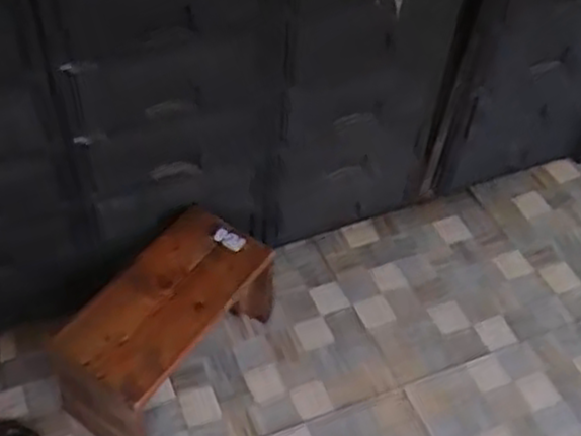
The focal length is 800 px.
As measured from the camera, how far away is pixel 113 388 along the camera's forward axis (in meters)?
1.23

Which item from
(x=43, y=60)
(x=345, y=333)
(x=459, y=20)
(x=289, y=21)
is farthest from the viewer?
(x=345, y=333)

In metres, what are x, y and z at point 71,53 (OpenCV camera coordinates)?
(-0.310, -0.234, 1.105)

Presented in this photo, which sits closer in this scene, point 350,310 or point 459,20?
point 459,20

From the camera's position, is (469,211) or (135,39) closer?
(135,39)

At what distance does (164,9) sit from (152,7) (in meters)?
0.02

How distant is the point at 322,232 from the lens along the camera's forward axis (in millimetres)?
1688

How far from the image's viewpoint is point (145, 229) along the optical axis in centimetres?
143.1

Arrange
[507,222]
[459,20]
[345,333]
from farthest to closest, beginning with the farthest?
[507,222], [345,333], [459,20]

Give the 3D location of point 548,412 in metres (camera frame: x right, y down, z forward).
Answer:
(0.455, 0.345, 1.470)

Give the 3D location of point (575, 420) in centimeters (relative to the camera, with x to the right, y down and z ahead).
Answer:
(50.1, 35.8, 146.8)

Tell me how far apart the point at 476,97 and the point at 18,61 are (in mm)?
879

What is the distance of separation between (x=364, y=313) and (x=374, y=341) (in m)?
0.07

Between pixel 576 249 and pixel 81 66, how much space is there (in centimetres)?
109.7

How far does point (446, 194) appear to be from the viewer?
1.77m

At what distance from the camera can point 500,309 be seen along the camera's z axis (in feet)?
5.25

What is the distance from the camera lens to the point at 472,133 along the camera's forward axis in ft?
5.39

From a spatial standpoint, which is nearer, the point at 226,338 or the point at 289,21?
the point at 289,21

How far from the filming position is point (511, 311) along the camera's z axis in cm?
160.0

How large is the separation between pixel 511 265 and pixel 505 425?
0.36m

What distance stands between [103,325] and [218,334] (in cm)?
27.7

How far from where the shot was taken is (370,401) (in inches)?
57.36

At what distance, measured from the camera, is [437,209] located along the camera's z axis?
176.2 centimetres
